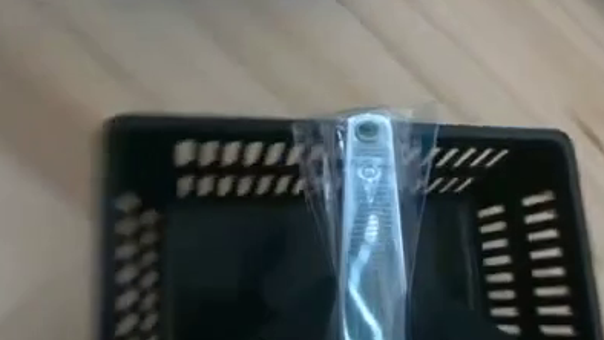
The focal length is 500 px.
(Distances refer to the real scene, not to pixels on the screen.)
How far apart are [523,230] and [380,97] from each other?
0.275 feet

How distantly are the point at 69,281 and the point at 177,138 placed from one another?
0.07 m

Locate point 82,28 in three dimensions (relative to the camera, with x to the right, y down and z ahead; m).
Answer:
(-0.084, -0.054, 0.202)

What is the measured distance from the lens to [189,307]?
177mm

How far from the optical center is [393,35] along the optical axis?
0.767 feet

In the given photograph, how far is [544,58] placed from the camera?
251 millimetres

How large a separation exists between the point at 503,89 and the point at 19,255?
0.22 metres

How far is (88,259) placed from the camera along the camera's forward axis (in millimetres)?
178

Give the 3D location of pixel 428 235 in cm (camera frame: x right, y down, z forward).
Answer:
(5.1, 2.6, 19.8)

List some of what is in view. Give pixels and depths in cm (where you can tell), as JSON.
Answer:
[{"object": "clear wrapper", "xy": [367, 224]}, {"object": "black bin", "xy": [152, 285], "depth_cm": 16.4}]

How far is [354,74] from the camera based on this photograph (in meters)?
0.22

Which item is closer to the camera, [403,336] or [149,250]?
[403,336]

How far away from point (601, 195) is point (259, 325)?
0.18 meters

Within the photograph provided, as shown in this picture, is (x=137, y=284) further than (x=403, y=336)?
Yes

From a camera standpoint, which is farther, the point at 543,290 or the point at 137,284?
the point at 543,290

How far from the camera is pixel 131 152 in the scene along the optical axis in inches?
5.71

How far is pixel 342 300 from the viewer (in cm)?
8.8

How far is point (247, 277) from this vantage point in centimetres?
18.3
